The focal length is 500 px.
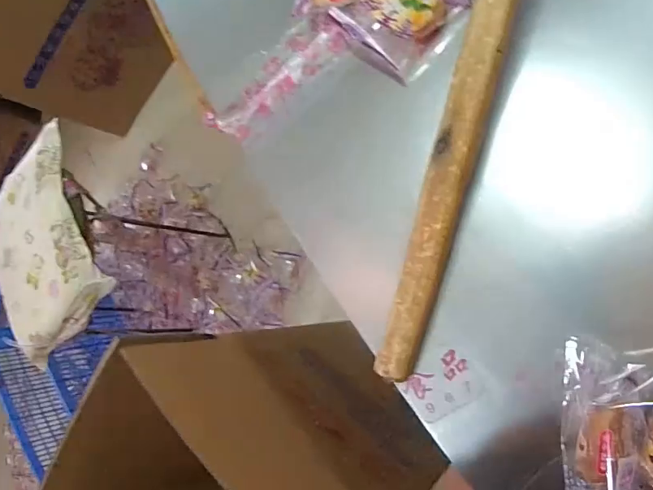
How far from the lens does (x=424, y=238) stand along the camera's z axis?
32.7 cm

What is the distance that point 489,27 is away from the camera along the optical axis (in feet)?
0.987

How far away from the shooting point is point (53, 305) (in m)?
0.805

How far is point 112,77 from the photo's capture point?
1.277 meters

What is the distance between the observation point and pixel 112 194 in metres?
1.445

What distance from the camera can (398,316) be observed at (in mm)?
338

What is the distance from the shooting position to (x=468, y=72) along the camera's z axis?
12.14 inches

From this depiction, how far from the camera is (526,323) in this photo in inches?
37.87

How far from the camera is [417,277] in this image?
33.1 cm
